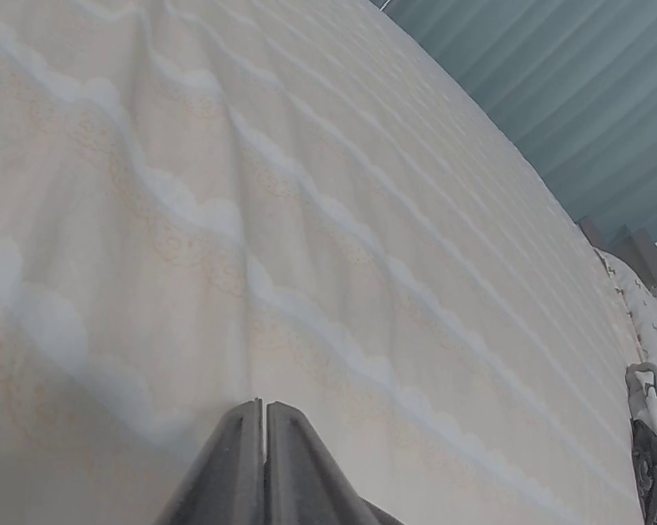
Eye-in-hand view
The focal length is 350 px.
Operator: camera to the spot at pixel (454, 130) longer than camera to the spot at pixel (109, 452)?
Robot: Yep
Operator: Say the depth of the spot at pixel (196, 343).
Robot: Approx. 11.8 centimetres
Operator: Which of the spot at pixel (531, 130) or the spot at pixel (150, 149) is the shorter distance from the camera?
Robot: The spot at pixel (150, 149)
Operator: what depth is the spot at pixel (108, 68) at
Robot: Approx. 12.9 centimetres
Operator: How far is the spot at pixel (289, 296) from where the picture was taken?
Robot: Approx. 15.9 centimetres
